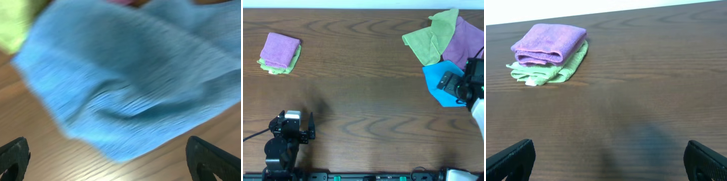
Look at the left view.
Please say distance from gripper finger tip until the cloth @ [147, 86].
10.3cm

